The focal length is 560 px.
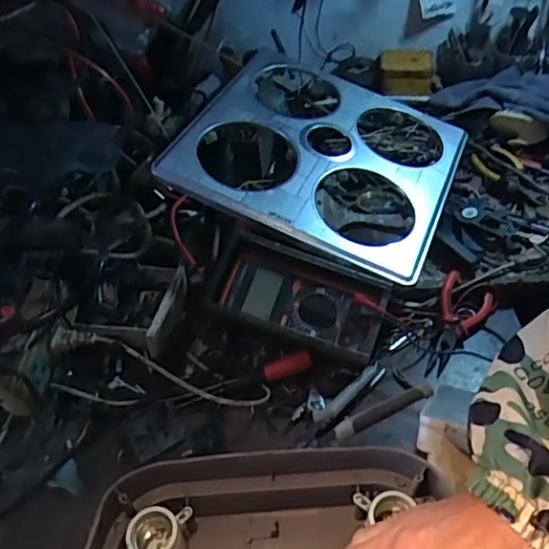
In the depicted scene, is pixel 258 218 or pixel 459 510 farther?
pixel 258 218

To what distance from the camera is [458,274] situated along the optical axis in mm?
721

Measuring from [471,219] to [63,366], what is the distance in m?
0.576

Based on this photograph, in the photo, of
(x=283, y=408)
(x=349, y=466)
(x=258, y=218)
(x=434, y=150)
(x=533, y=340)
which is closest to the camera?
(x=533, y=340)

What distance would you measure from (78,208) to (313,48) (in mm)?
516

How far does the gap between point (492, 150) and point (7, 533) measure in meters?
0.868

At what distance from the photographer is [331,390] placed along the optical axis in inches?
25.37

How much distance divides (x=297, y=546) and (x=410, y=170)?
538 mm

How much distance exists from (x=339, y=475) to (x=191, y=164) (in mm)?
448

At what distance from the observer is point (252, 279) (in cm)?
65.9

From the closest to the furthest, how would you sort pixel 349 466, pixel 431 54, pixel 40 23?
pixel 349 466, pixel 40 23, pixel 431 54

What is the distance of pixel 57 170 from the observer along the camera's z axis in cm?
88.5

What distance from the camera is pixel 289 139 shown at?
2.595 feet

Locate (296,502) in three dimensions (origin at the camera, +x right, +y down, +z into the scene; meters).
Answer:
(0.017, 0.179, 0.437)

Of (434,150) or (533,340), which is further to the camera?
(434,150)

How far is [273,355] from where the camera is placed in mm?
684

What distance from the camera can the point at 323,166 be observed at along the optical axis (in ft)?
2.456

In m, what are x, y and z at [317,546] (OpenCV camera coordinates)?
(0.032, 0.204, 0.420)

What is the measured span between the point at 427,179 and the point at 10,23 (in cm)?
62.8

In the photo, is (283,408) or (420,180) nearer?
(283,408)

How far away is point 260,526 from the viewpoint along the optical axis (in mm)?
428

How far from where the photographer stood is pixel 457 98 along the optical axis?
3.375 feet

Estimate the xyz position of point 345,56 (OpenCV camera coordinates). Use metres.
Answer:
(0.143, -0.438, 1.124)
